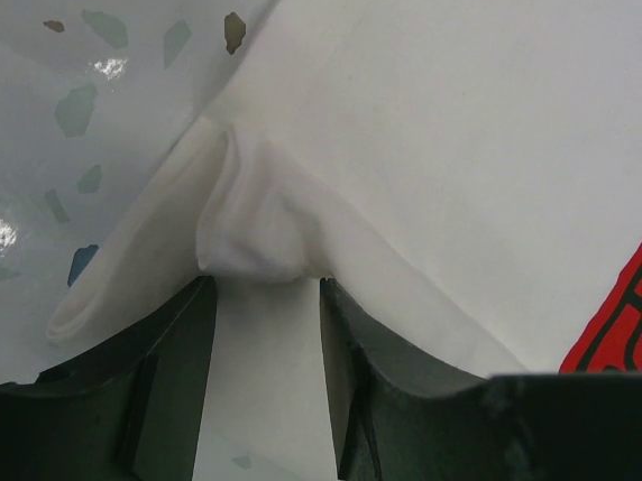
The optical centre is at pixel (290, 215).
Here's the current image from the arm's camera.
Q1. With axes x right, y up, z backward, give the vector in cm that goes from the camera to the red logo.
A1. 17.2, -7.0, -23.4

